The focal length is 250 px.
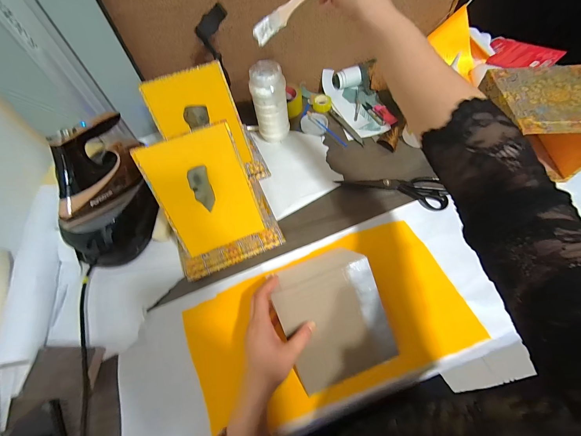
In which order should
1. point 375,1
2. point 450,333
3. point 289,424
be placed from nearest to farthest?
1. point 375,1
2. point 289,424
3. point 450,333

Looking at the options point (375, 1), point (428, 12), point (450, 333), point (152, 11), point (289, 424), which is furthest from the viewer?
point (428, 12)

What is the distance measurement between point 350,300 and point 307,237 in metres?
0.174

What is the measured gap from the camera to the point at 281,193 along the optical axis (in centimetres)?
56.8

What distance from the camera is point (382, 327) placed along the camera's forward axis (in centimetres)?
39.1

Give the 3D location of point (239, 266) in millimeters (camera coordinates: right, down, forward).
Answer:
(-107, 102, 529)

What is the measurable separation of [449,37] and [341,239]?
25.38 inches

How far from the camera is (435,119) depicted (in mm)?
287

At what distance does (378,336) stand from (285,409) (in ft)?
0.579

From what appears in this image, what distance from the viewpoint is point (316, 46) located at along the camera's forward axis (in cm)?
68.3

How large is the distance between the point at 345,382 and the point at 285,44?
0.753 m

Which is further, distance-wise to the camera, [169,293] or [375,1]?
[169,293]

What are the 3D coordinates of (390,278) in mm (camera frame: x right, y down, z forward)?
(179, 109, 454)

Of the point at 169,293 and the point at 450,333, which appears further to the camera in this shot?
the point at 169,293

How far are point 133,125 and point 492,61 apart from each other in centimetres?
105.2

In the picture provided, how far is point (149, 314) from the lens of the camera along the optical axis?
1.496ft

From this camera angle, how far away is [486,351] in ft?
1.278

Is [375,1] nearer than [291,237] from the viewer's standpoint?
Yes

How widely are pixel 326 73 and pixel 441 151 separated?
0.564m

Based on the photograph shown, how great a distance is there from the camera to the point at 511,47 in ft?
2.517

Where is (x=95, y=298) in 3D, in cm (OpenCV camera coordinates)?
(-37.3, 15.4, 48.3)

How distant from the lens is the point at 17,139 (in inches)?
23.40

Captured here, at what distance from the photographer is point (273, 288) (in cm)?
37.7
